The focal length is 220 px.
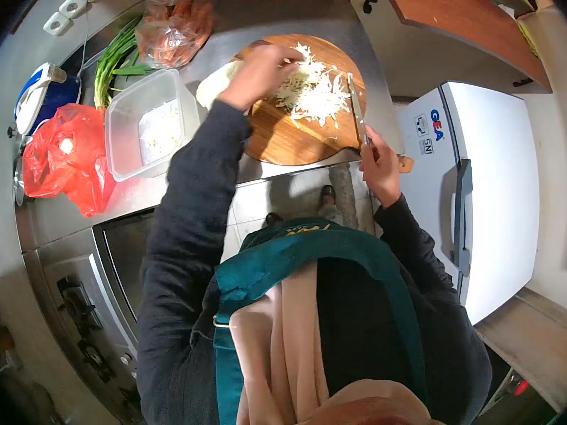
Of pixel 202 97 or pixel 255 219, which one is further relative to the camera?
pixel 255 219

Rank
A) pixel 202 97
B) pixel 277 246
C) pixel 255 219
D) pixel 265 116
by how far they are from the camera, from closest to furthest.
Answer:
pixel 277 246 → pixel 202 97 → pixel 265 116 → pixel 255 219

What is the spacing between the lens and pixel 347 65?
378 millimetres

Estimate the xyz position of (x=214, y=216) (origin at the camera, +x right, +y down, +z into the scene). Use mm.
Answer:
(-93, 6, 286)

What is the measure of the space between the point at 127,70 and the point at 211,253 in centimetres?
54.6

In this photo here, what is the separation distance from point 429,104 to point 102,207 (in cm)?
99.2

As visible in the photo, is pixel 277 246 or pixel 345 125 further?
pixel 345 125

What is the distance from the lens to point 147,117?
413mm

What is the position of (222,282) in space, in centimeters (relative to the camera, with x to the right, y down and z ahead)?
(-7.2, 8.3, 24.1)

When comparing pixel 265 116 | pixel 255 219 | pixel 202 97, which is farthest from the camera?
pixel 255 219

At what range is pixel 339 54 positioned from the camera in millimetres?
373

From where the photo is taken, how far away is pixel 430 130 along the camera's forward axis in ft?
1.816

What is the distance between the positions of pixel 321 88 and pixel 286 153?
0.515 feet

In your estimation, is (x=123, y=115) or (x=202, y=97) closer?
(x=202, y=97)

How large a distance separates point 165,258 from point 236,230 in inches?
43.13

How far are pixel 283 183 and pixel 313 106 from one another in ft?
2.888

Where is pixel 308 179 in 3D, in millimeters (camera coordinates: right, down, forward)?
(148, -193, 1265)

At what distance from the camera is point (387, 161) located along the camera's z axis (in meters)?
0.304

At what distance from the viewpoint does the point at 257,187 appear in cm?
128.2

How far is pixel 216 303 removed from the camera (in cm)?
21.2

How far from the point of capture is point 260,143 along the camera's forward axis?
404mm

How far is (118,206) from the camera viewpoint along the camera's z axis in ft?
1.422

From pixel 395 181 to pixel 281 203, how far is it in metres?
0.991
